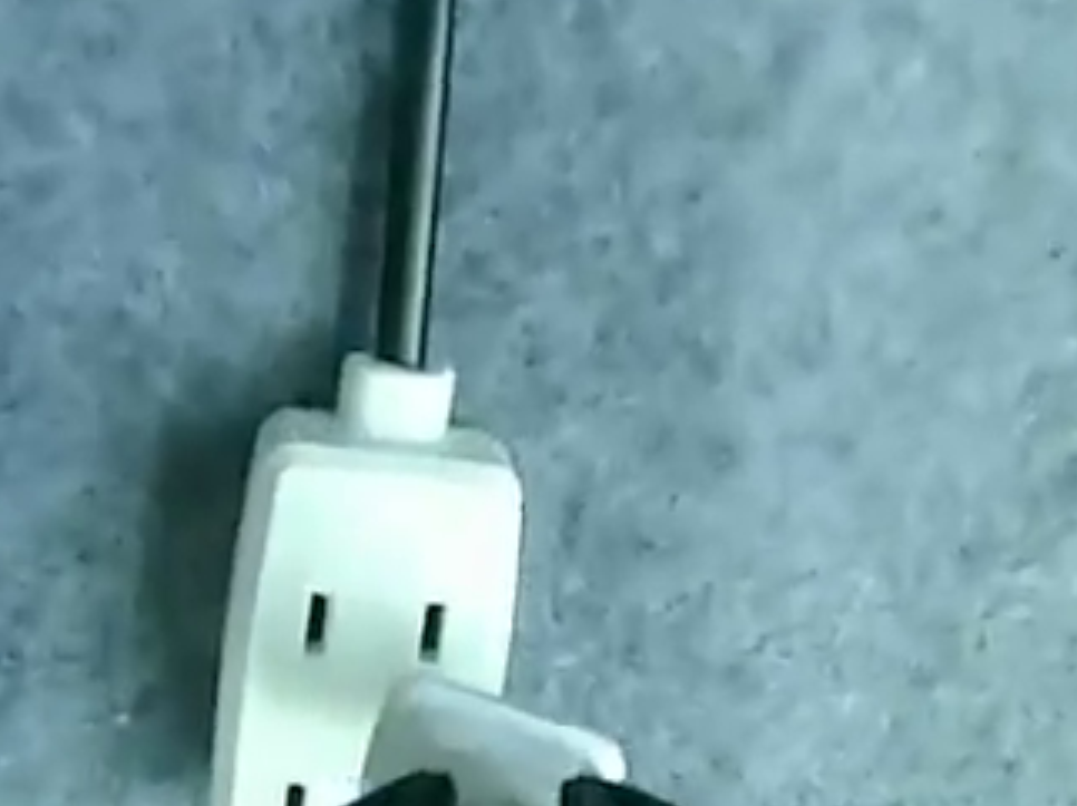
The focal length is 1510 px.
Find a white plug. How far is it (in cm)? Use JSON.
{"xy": [372, 576], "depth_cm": 15.5}
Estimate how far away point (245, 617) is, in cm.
15.7
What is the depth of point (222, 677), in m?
0.162
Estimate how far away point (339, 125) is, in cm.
15.4
